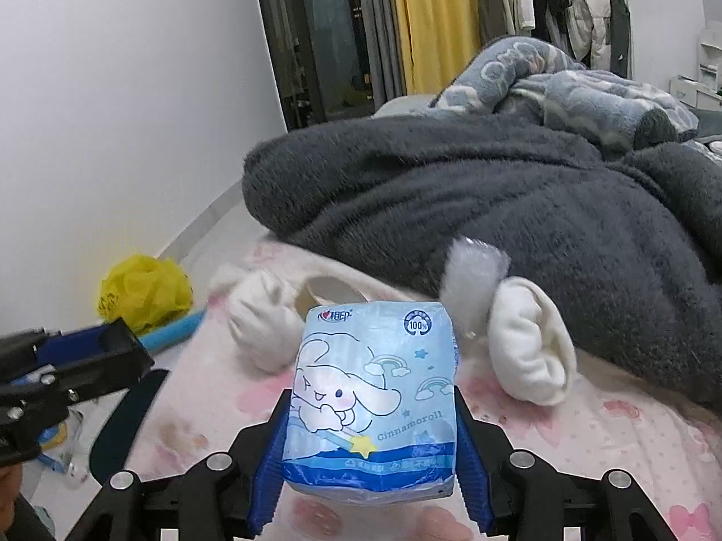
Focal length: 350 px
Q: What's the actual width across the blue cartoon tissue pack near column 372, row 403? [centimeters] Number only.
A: 5.3
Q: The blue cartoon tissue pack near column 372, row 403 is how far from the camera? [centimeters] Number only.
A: 10.8
